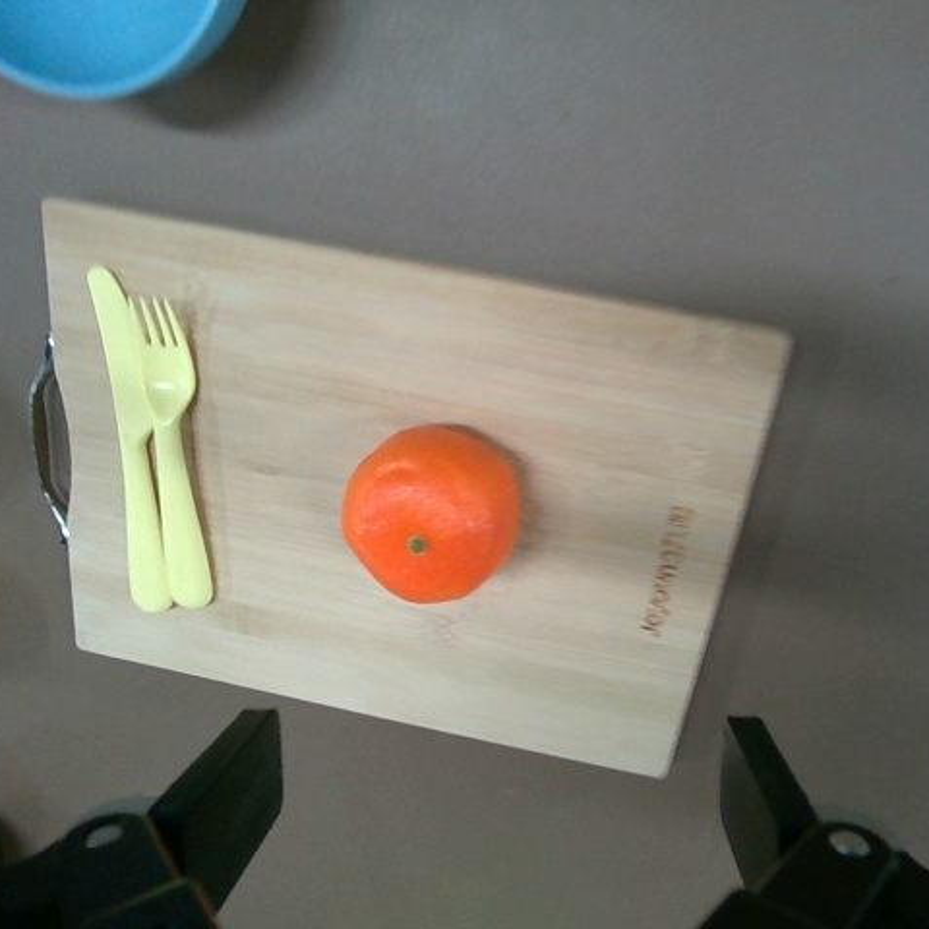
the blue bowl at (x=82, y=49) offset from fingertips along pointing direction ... 14.3 cm
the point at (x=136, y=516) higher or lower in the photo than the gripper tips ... higher
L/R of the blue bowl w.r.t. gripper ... left
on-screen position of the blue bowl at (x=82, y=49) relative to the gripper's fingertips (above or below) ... above
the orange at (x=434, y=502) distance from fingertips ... 15.1 cm
